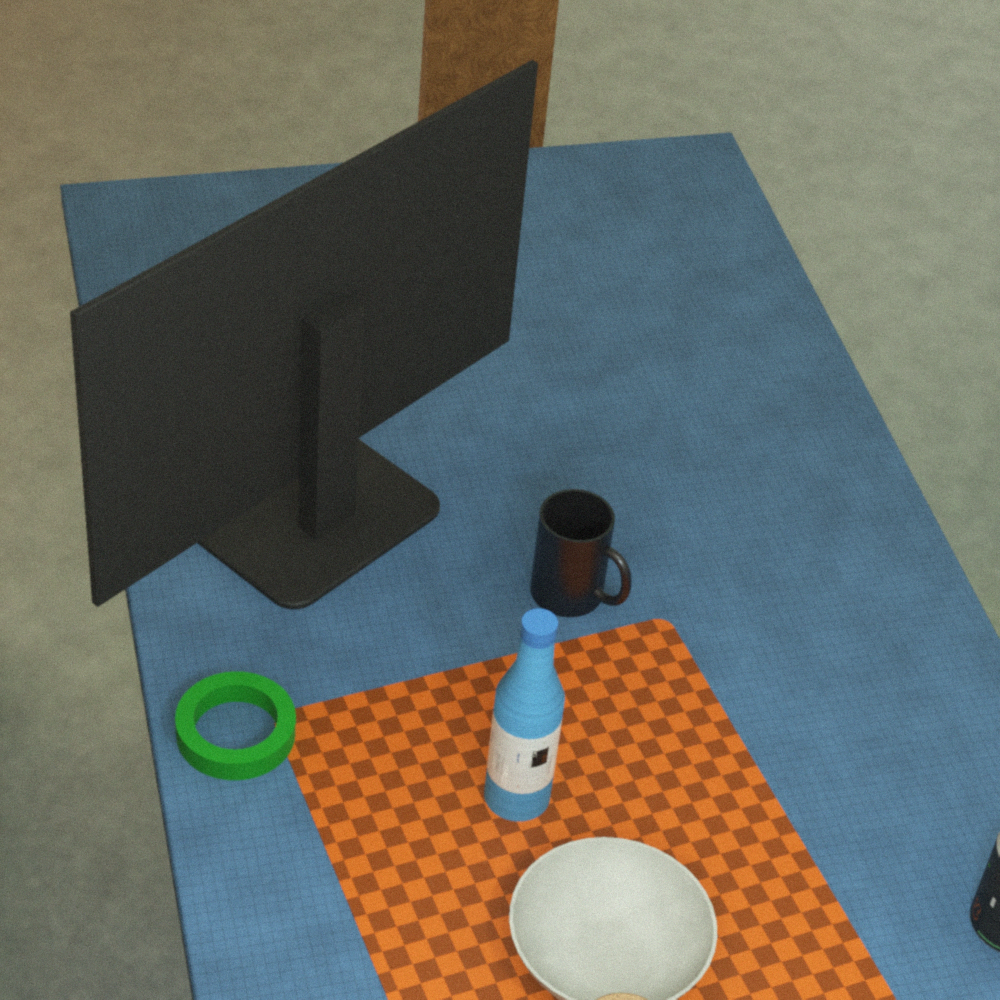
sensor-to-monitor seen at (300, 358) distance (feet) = 6.7
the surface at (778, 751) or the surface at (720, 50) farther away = surface at (720, 50)
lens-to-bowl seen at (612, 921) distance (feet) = 6.2
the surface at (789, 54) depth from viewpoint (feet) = 13.5
